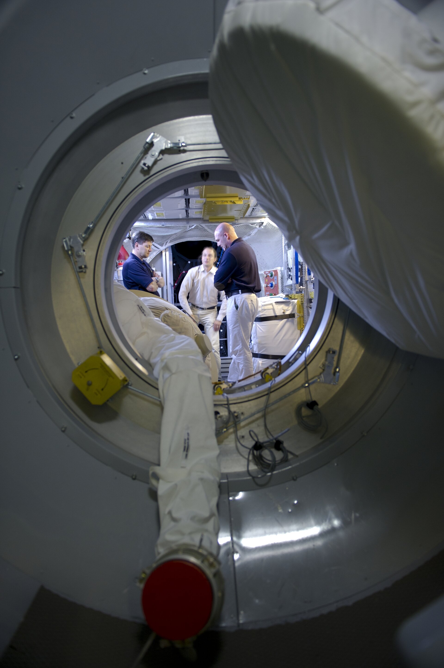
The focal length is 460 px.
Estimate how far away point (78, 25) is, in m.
1.610
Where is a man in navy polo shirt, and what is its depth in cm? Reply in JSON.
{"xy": [238, 296], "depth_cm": 451.1}
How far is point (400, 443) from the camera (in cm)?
186.3
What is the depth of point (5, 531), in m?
1.595
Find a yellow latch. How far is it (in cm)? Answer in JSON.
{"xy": [99, 378], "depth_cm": 183.3}
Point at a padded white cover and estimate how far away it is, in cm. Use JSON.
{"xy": [273, 330], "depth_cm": 471.6}
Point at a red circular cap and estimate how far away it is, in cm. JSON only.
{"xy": [177, 600], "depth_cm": 133.3}
